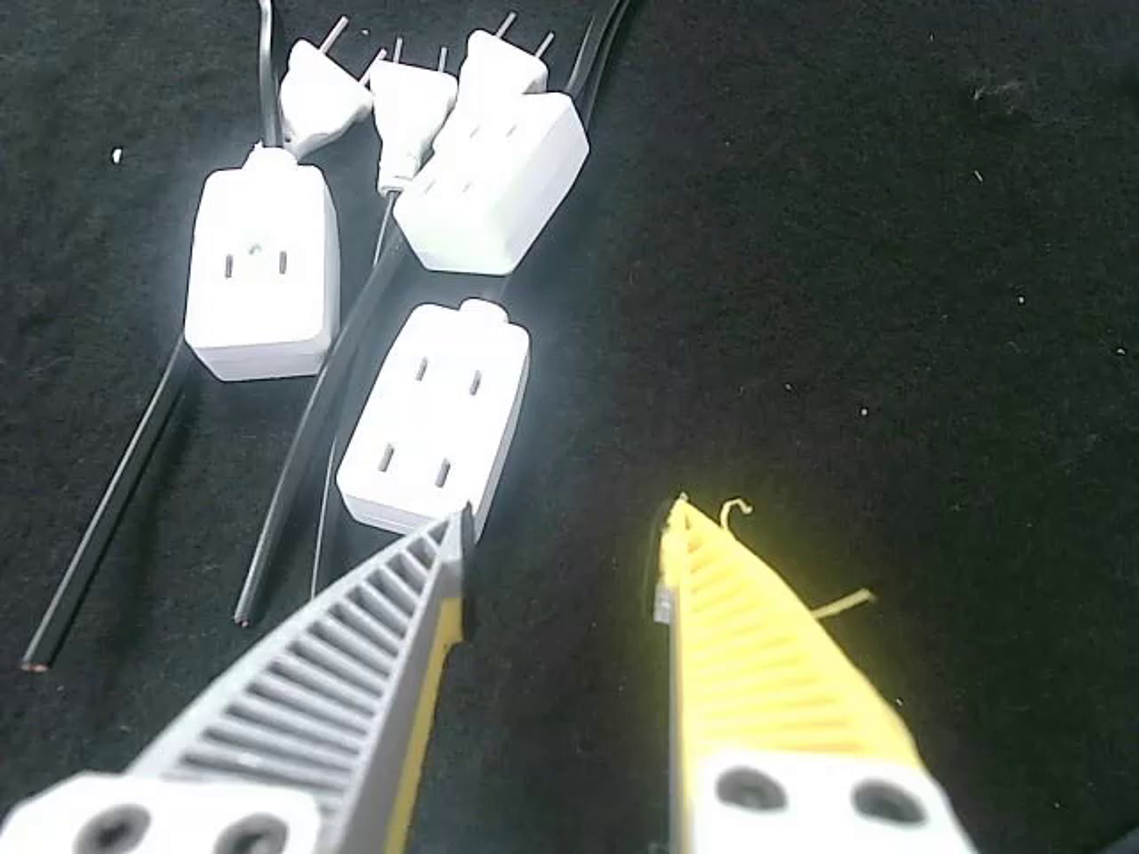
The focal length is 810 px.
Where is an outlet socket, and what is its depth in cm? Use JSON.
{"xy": [436, 418], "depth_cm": 16.4}
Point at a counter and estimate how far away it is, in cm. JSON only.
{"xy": [890, 267], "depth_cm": 21.7}
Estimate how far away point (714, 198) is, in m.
0.23
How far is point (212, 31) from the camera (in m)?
0.24
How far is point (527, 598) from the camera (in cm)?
17.2
